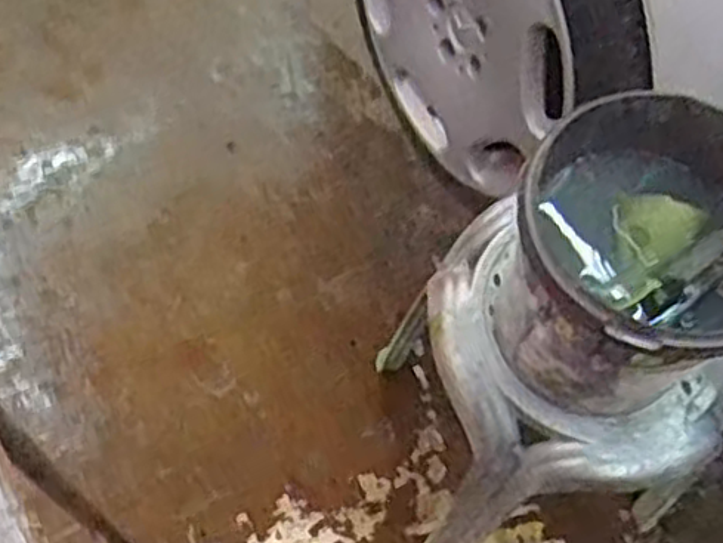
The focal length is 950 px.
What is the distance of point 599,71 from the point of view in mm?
1033

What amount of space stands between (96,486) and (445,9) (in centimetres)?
78.4

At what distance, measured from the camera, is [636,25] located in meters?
0.97

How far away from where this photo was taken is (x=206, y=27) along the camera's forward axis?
5.209ft

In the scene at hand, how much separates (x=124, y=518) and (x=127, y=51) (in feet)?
2.50

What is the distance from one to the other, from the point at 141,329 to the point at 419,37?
56.7 cm

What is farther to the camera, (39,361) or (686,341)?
(39,361)

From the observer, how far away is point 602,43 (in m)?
1.01

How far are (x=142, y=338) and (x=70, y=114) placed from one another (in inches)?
16.39

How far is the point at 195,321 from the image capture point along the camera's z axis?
53.12 inches

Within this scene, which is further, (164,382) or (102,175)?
(102,175)

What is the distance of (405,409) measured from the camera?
4.330ft

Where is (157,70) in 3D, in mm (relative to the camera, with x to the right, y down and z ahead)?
(-336, -330, 1542)

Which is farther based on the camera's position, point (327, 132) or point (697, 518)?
point (327, 132)

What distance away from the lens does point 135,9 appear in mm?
1590

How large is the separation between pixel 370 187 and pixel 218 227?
9.35 inches

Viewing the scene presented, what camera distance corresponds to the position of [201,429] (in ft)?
4.21

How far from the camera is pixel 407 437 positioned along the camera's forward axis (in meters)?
1.30

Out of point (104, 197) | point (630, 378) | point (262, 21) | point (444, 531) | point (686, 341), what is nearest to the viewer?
point (686, 341)

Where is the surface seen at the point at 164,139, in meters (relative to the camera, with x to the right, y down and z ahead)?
(-0.310, -0.207, 1.479)

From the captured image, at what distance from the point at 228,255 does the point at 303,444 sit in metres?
0.30

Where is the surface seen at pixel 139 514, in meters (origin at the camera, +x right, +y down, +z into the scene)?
(-0.293, 0.320, 1.245)

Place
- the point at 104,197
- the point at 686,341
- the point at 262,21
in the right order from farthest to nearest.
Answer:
the point at 262,21
the point at 104,197
the point at 686,341
